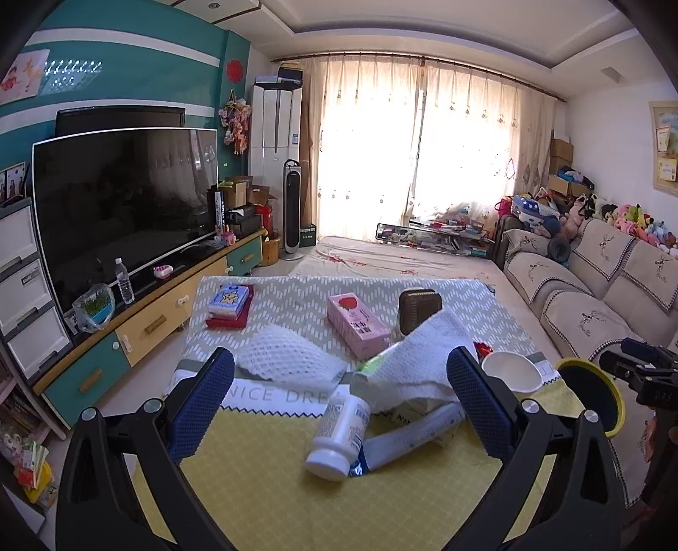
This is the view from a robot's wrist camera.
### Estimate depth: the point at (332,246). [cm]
245.4 centimeters

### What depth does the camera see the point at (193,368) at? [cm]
31.6 centimeters

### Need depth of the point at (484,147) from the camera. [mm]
2265 millimeters

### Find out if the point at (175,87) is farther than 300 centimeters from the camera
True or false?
false

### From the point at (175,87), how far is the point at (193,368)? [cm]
213.6 centimeters

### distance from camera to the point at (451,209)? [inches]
104.9 inches

